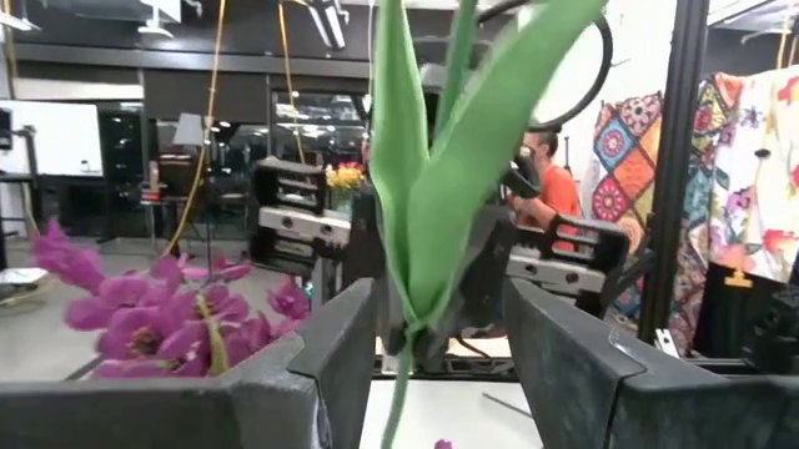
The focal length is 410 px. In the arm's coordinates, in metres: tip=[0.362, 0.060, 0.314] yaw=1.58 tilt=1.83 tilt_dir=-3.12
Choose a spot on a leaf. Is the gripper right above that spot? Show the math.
Leaf: pixel (476, 149)
Going straight down, the gripper lands at: (440, 298)
Error right in the picture: about 0.005 m
Error up in the picture: about -0.016 m, after correcting for the viewing angle (in raw pixels, the point is above the landing spot)
Picture right, in the arm's axes = (cos(yaw), sin(yaw)) = (cos(1.58), sin(1.58)) = (-0.009, 1.000)
Picture up, in the arm's axes = (-sin(yaw), cos(yaw)) = (-1.000, -0.009)
Move = error right * picture right + error up * picture up = 0.005 * (-0.009, 1.000) + (-0.016) * (-1.000, -0.009) = (0.016, 0.005) m
New position = tip + move = (0.362, 0.060) + (0.016, 0.005) = (0.378, 0.065) m
Length of the move = sqrt(0.016^2 + 0.005^2) = 0.017 m
Lined up (within 0.02 m)? 0.017 < 0.02, so yes
